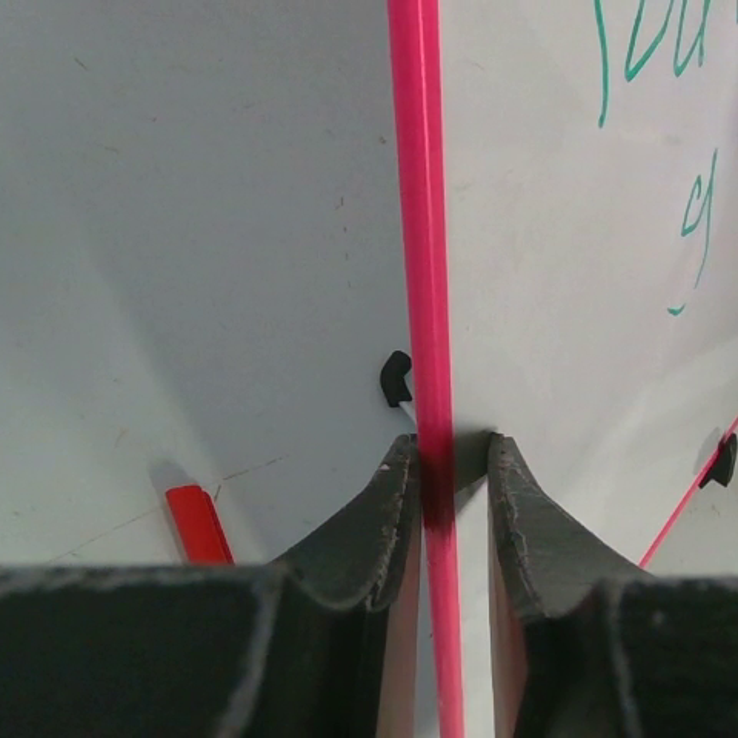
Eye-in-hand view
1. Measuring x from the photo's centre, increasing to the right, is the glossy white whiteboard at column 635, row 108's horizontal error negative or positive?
positive
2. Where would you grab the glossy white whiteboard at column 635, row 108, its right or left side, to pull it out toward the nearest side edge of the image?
right
